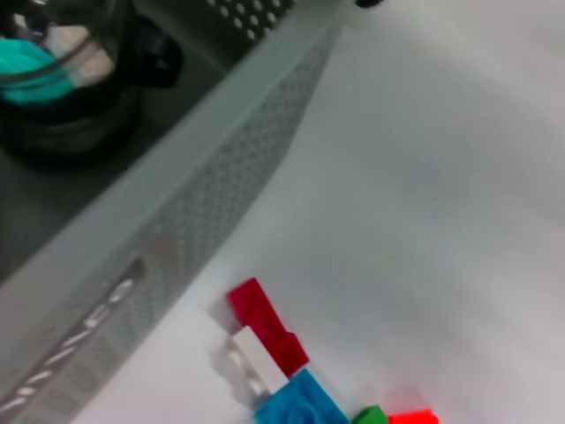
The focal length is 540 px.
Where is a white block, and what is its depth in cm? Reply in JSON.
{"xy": [245, 340], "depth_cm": 24.9}
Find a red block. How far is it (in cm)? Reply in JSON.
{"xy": [253, 309], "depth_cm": 25.9}
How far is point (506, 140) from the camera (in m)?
0.338
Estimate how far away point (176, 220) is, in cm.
16.4
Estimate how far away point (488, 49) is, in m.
0.368
